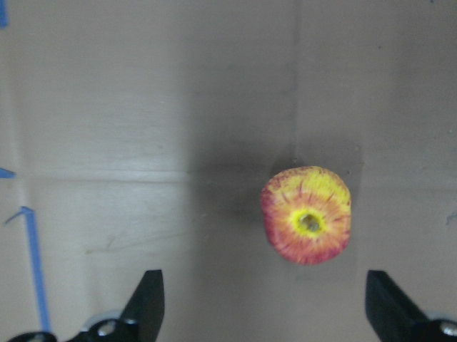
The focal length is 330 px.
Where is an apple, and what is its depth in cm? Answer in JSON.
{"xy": [305, 201], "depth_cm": 25.4}
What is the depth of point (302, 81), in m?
0.294
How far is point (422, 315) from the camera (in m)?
0.110
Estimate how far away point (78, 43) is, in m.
0.294
